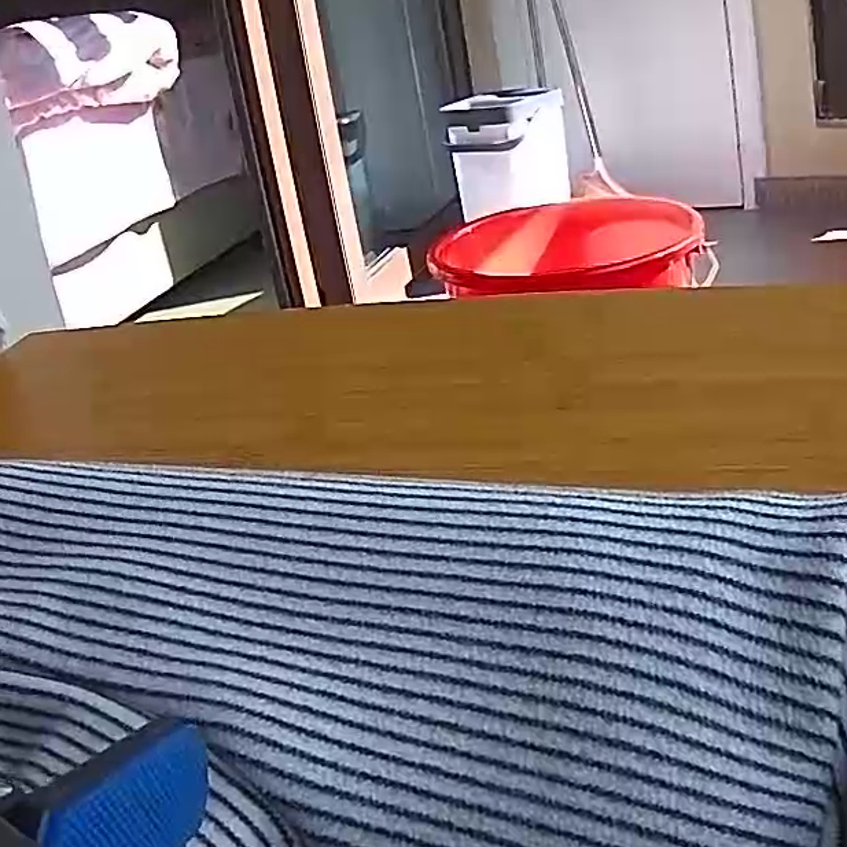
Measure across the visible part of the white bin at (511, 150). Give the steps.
Physical size ≈ 24.0 cm
Edge pixels: (451, 162), (566, 136)
Apparent size = √((566 − 451)² + (162 − 136)²) = 118 px
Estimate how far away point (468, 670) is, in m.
0.16
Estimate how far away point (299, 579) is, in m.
0.18
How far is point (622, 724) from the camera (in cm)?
15.1
